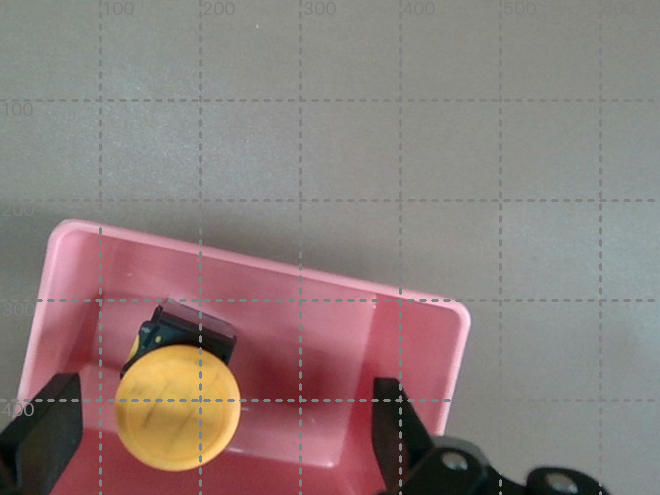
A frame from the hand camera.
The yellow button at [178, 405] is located 2 centimetres from the end effector's fingertips.
